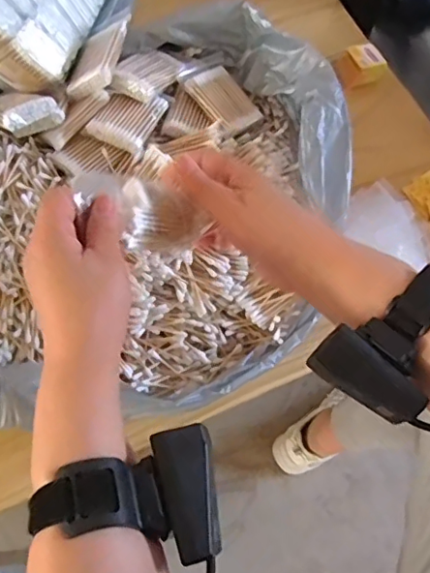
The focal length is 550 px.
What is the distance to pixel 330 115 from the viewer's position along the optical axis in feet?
1.714

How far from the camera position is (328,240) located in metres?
0.369

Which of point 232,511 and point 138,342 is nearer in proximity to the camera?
point 138,342

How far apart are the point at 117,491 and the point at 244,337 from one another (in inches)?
11.14

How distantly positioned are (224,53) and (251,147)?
12.3 centimetres

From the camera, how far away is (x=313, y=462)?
95.3 cm

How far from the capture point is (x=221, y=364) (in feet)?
1.752

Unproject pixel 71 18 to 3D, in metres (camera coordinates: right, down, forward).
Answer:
(-0.144, -0.268, 0.561)

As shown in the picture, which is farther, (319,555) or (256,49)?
(319,555)

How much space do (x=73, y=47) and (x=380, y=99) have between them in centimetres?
39.1

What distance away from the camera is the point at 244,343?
544 millimetres

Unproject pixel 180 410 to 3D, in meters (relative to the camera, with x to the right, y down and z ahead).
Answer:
(-0.030, 0.108, 0.477)

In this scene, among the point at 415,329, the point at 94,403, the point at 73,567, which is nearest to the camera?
the point at 73,567

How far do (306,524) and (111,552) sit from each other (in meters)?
0.788

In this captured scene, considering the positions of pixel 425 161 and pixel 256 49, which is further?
pixel 425 161

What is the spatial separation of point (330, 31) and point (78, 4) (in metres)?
0.401

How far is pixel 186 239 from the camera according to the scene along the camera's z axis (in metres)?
0.419

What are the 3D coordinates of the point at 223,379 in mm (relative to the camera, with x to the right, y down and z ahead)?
(7, 85, 499)

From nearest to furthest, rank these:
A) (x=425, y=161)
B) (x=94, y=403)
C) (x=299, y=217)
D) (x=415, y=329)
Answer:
(x=94, y=403)
(x=415, y=329)
(x=299, y=217)
(x=425, y=161)

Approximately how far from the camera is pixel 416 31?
0.953m

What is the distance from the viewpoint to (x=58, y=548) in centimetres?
26.9

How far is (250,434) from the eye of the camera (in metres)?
1.047

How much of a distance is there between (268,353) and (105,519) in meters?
0.275
